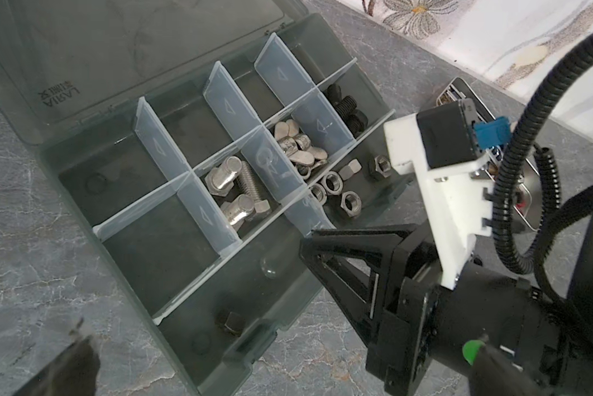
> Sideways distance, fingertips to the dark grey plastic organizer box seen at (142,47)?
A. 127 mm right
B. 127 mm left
B
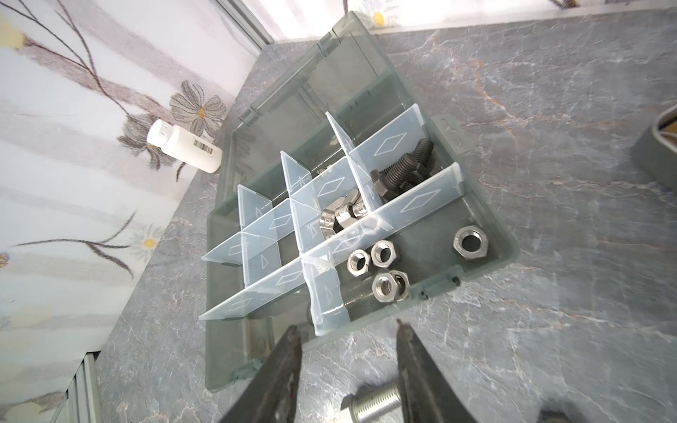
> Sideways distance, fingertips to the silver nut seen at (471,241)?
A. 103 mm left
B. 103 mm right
B
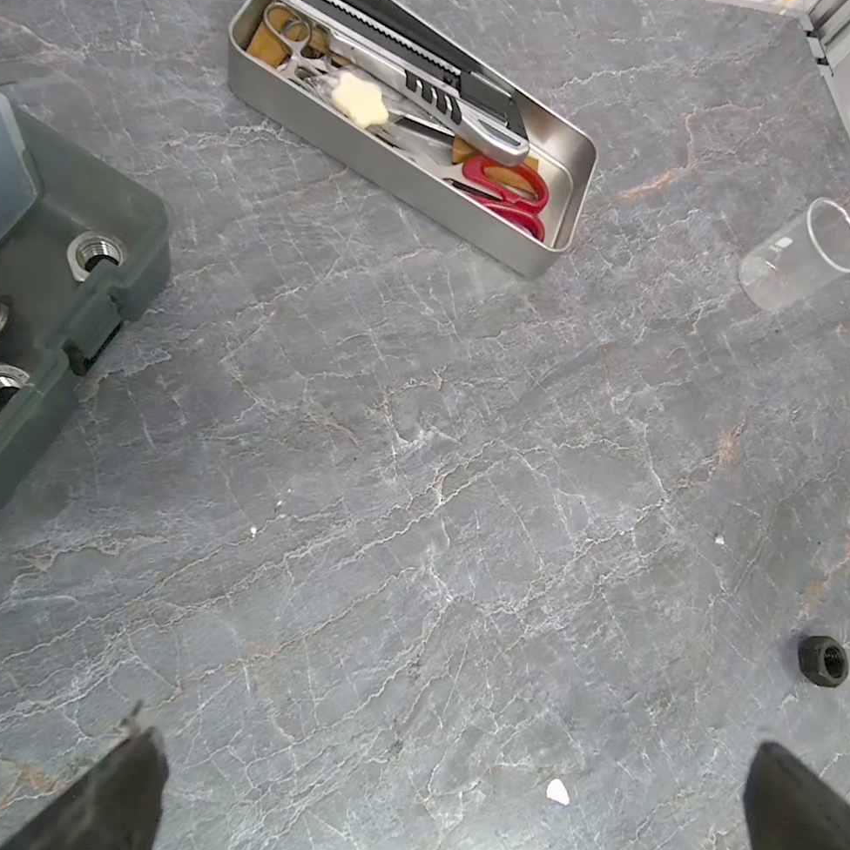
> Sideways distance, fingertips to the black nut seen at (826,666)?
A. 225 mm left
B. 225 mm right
B
